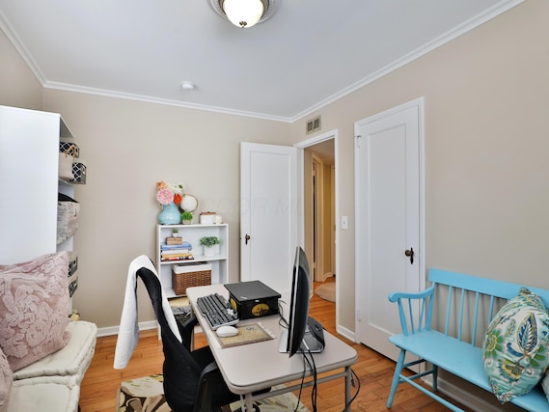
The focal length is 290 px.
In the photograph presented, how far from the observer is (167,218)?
9.99ft

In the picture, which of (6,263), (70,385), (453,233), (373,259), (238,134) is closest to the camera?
(70,385)

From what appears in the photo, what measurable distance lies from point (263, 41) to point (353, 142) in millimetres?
1337

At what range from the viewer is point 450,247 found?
2.13 m

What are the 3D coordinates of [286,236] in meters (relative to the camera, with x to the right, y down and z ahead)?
(0.14, 0.40, 3.78)

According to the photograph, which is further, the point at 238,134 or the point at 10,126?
the point at 238,134

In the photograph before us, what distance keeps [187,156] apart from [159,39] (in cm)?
145

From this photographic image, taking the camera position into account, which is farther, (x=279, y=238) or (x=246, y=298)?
(x=279, y=238)

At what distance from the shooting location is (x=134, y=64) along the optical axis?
7.89ft

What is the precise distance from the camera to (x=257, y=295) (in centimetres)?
159

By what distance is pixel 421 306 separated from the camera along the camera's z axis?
224 cm

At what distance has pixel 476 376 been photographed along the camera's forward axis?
5.09 ft

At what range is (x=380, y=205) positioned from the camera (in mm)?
2661

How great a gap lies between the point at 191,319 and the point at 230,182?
208 cm

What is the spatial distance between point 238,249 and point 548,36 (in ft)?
10.2

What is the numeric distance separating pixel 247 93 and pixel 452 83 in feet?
6.04

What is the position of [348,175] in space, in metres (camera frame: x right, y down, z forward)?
(0.76, -0.32, 3.04)

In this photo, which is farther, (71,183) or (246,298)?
(71,183)

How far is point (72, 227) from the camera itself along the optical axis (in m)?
2.36

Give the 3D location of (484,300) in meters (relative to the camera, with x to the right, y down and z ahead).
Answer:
(1.34, 0.60, 1.93)

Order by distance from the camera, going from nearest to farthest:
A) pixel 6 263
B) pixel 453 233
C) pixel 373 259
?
pixel 6 263 → pixel 453 233 → pixel 373 259

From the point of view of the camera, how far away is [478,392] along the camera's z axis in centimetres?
194

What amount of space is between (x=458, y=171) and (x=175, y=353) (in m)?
2.09
